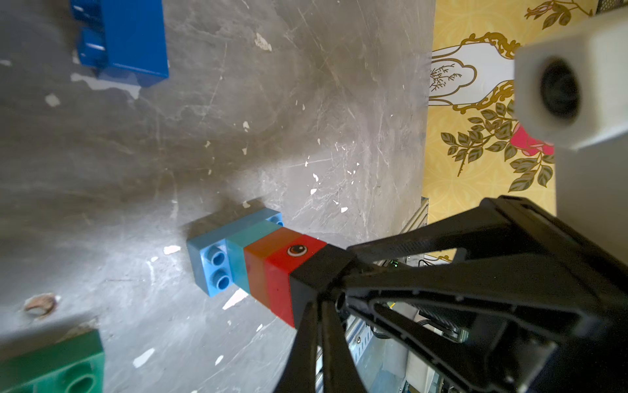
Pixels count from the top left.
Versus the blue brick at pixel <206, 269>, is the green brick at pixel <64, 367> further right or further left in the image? left
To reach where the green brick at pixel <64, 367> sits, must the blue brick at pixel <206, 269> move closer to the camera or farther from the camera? closer
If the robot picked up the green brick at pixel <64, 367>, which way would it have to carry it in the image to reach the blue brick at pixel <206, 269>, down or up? up
